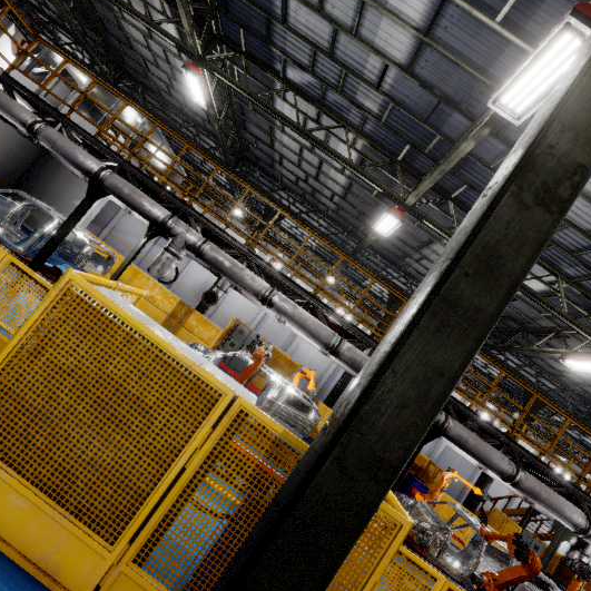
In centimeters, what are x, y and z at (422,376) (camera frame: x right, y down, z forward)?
(76, 49, 216)

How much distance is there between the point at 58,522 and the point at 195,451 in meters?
1.33

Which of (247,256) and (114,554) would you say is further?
(247,256)

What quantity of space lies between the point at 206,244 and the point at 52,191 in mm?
12456

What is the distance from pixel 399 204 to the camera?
10.5 meters

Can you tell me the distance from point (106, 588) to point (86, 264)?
10142 mm

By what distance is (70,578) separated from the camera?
123 inches

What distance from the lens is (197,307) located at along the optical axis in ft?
56.4

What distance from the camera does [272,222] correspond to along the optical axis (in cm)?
917

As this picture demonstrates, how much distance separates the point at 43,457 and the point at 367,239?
12.8 m

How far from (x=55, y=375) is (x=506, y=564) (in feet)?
46.9

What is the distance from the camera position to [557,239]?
9458mm

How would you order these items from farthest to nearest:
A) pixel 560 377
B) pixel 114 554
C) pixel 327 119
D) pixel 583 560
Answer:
1. pixel 560 377
2. pixel 583 560
3. pixel 327 119
4. pixel 114 554

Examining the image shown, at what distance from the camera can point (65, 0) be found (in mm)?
15490

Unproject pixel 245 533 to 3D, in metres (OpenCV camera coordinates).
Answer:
(-0.45, 2.15, 3.24)

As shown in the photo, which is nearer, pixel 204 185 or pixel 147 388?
pixel 147 388

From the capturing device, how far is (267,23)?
9.03 metres

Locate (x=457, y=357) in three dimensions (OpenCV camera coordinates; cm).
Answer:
(99, 38, 218)

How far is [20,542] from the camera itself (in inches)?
123

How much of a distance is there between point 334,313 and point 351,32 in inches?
250

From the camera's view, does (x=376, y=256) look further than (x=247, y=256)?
Yes

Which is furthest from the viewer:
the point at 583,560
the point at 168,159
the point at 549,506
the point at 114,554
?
the point at 168,159

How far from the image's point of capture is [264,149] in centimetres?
1608
